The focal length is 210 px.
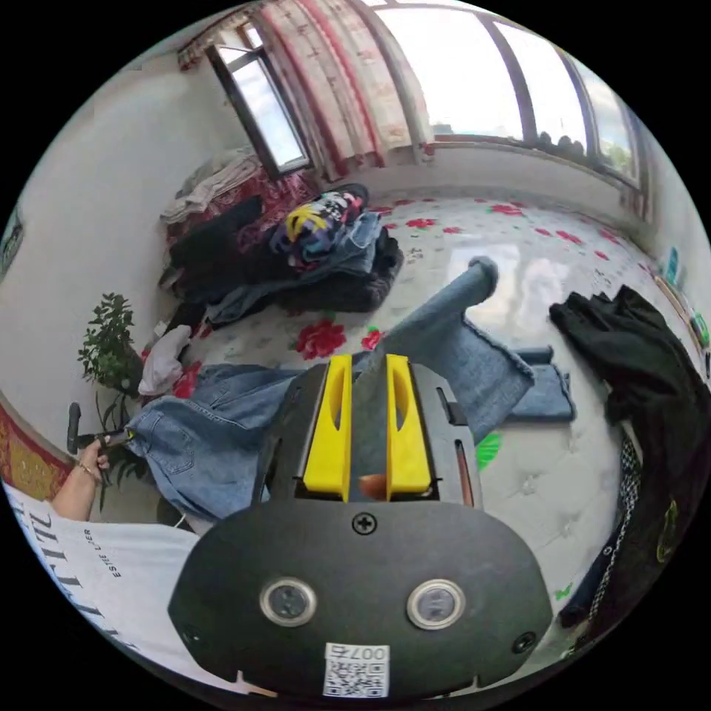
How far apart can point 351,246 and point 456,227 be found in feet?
2.266

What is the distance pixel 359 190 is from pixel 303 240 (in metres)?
0.294

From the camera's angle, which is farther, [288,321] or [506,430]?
[288,321]

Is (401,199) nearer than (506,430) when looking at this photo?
No

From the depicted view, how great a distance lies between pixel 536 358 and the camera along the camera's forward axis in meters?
0.342

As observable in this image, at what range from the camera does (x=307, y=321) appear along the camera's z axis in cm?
63.9

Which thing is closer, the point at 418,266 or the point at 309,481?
the point at 309,481

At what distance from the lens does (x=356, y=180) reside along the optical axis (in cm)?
128.5

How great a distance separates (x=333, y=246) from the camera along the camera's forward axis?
45.7 centimetres

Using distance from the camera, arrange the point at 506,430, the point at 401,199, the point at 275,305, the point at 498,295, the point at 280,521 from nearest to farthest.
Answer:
the point at 280,521 < the point at 506,430 < the point at 498,295 < the point at 275,305 < the point at 401,199

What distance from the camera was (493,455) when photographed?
0.930 feet

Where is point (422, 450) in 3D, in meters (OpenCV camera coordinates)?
(0.023, 0.033, 0.066)

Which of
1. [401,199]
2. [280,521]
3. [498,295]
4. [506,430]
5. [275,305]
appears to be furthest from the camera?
[401,199]

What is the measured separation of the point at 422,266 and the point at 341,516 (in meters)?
0.752

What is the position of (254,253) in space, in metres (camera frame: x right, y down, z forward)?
(-0.297, -0.304, 0.538)

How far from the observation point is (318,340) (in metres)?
0.575

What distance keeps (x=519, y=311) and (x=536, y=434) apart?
332 mm

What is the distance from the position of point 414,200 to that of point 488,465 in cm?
153.6

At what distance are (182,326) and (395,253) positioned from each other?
39.85 inches

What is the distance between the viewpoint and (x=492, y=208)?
908 mm

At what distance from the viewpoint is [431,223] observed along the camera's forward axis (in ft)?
2.902

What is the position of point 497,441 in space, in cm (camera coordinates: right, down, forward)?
(24.8, 14.8, 29.5)

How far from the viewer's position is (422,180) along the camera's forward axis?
1.185 m
